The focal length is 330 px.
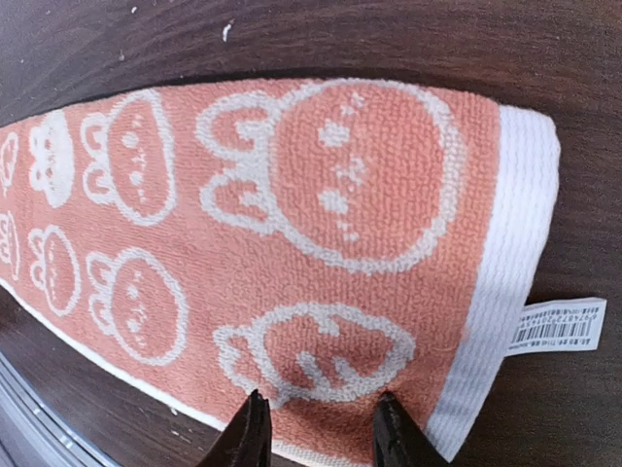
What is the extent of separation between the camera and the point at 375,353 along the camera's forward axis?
0.08 meters

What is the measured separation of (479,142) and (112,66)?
0.15 m

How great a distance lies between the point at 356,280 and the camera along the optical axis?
0.08m

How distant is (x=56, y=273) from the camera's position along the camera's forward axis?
14.0cm

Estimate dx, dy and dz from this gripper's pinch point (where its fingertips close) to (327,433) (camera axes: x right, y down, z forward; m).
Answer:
(0.002, 0.010, 0.000)

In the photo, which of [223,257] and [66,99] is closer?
[223,257]

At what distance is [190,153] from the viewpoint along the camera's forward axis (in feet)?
0.31

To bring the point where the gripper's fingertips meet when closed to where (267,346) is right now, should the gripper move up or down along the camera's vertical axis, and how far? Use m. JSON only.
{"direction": "up", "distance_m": 0.020}

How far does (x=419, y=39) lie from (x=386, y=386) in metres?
0.10

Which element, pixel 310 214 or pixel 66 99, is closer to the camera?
pixel 310 214

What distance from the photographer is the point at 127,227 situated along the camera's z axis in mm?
113

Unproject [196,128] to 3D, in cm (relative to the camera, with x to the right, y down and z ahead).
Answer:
(-3.5, -3.0, 9.0)

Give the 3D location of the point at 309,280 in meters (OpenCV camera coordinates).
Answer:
(-0.002, 0.013, 0.087)

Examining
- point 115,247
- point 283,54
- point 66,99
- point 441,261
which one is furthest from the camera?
point 66,99

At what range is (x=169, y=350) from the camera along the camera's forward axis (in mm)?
112

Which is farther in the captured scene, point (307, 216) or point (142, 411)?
point (142, 411)

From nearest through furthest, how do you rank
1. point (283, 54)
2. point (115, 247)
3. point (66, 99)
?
point (283, 54), point (115, 247), point (66, 99)

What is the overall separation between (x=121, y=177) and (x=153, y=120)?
28 mm

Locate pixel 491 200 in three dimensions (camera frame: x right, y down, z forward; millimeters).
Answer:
(38, -7, 65)

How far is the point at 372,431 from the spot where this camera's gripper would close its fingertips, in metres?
0.02

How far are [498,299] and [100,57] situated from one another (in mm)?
192

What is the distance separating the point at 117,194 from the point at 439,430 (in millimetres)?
140

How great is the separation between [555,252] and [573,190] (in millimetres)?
18

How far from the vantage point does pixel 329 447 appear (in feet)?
0.30

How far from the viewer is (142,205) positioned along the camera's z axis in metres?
0.11

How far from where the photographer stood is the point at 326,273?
0.08m

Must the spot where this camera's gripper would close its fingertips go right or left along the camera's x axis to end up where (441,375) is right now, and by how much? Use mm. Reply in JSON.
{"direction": "right", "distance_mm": 32}
